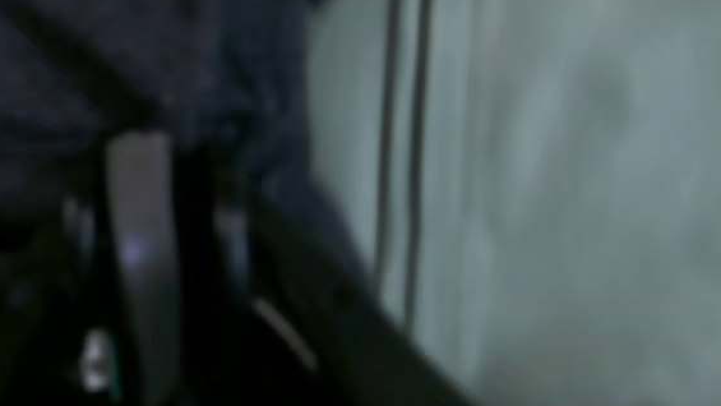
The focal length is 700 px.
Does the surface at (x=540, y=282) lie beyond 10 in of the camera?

No.

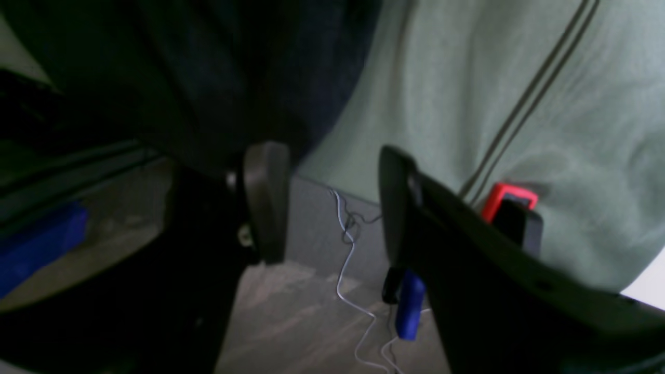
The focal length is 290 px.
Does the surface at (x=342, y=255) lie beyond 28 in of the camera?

Yes.

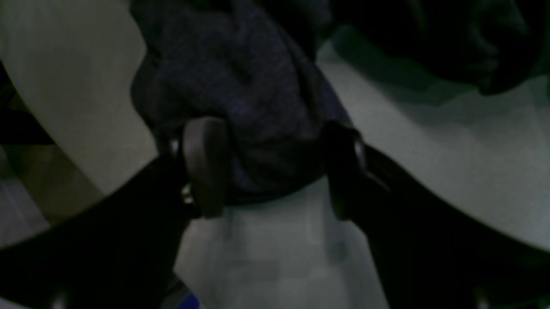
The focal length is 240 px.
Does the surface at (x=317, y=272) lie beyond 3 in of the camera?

Yes.

